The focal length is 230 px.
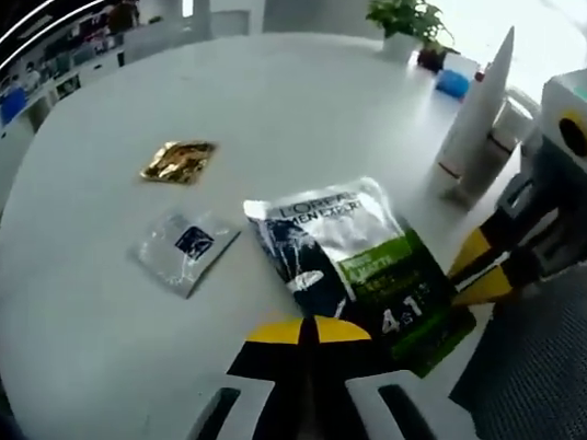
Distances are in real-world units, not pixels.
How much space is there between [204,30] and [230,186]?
1.077 metres

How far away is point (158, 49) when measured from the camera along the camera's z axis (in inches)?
27.83

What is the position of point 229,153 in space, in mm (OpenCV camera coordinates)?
(-62, -64, 213)

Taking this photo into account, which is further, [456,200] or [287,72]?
[287,72]

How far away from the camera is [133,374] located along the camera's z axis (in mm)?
90

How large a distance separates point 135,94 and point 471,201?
0.566m

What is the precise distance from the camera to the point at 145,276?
131 millimetres

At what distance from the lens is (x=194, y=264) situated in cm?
14.1

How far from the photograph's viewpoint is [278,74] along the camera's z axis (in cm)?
37.5

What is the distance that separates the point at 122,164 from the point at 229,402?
25.2cm

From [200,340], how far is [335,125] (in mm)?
258

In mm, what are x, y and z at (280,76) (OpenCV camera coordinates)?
(-25, -266, 371)

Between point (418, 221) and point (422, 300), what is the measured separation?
0.232 feet

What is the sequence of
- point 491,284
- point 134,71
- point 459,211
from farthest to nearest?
1. point 134,71
2. point 459,211
3. point 491,284

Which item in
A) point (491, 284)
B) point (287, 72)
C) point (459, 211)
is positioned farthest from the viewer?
point (287, 72)

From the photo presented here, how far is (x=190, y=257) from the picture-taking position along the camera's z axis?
143mm

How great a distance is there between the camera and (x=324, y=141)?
236 millimetres

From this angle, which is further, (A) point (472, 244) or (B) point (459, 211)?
(B) point (459, 211)

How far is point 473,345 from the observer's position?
0.365ft

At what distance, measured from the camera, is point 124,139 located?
0.753 ft

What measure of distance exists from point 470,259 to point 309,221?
0.118 m

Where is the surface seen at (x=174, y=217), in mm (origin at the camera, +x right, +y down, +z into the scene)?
(-92, -2, 163)

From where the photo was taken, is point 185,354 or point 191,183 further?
point 191,183
